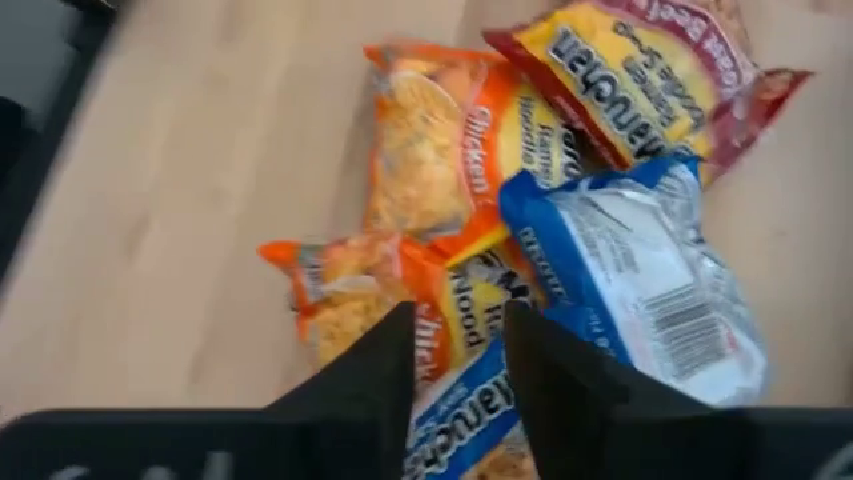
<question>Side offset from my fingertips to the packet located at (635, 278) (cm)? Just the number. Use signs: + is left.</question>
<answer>-5.9</answer>
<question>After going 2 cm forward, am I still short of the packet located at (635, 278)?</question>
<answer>yes</answer>
